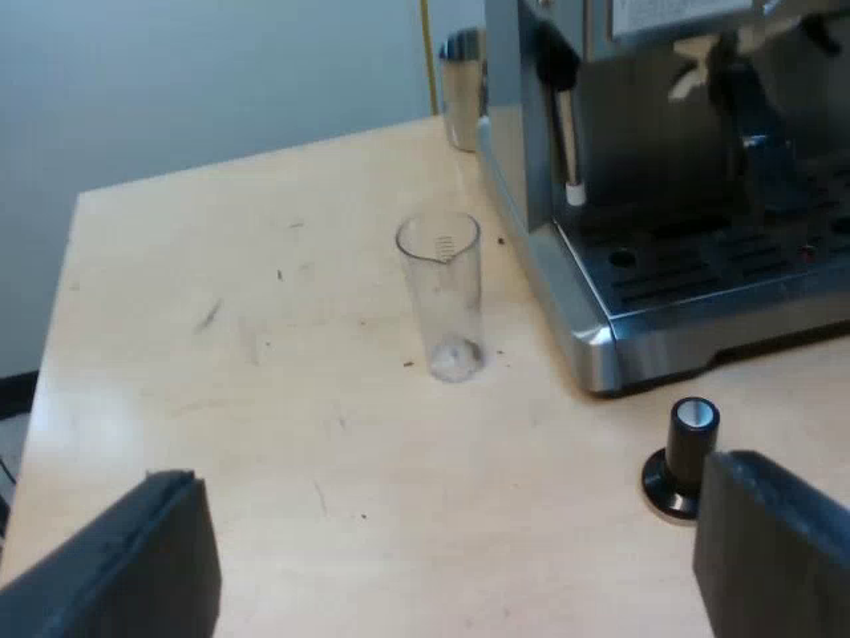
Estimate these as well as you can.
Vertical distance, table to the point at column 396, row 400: 0 mm
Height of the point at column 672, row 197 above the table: 56 mm
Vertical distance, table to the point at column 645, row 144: 103 mm
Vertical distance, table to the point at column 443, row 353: 25 mm
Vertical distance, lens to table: 400 mm
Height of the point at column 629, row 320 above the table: 54 mm
